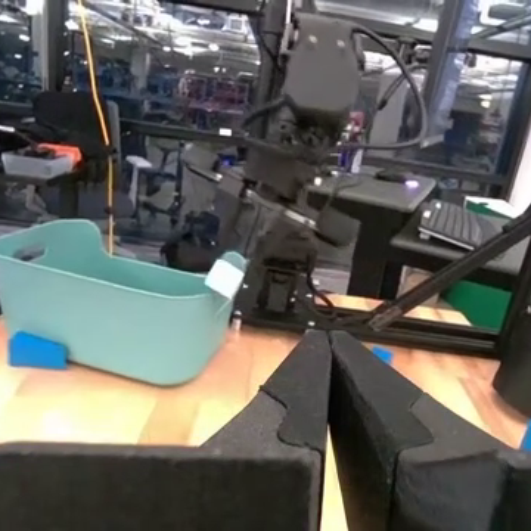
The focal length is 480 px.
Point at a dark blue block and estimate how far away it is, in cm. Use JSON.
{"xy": [37, 353], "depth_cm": 51.6}
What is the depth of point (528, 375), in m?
0.559
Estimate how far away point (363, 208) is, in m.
1.078
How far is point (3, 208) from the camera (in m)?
3.347
